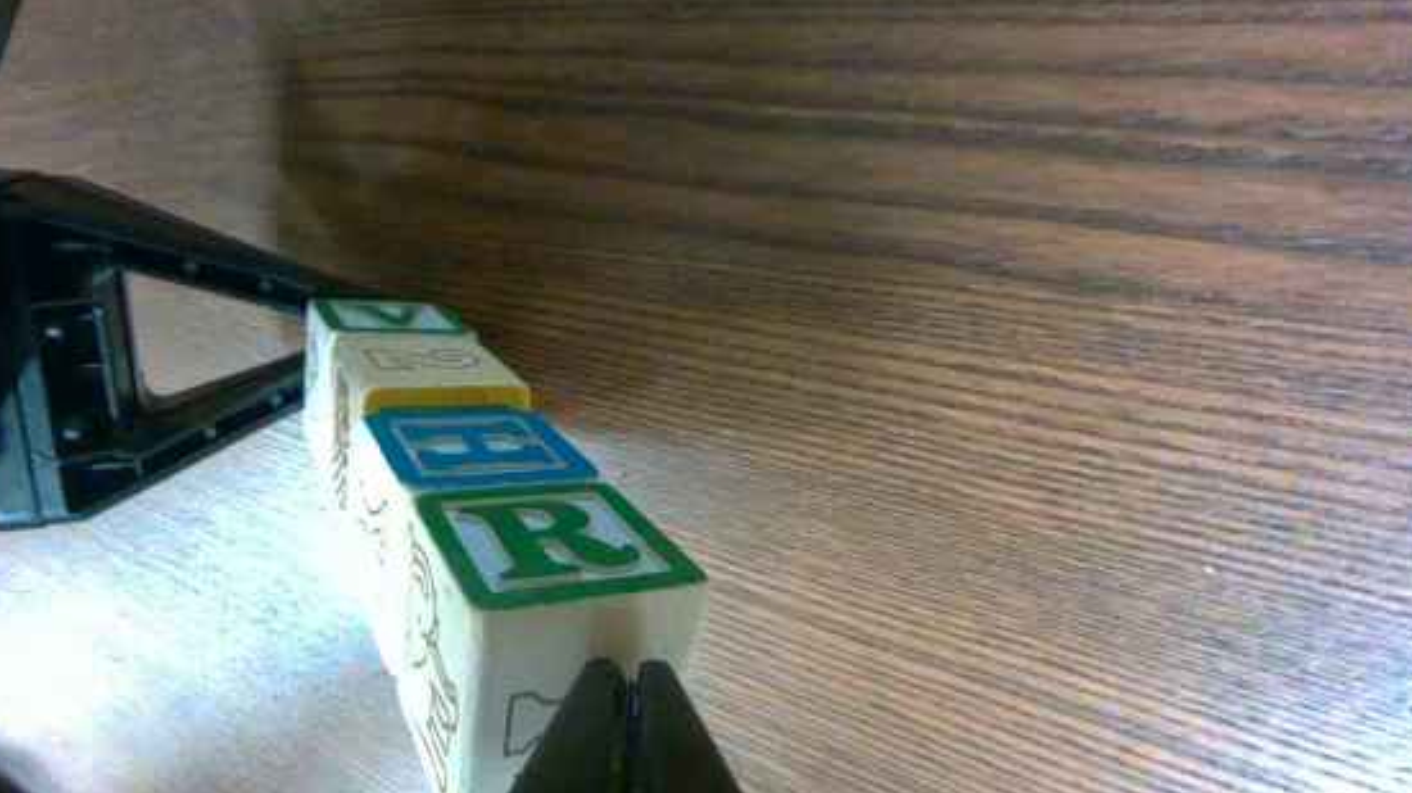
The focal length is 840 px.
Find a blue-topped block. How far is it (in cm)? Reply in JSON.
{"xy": [463, 447], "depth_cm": 12.4}
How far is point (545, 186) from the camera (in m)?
0.175
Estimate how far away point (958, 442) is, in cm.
13.8
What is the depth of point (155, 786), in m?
0.330
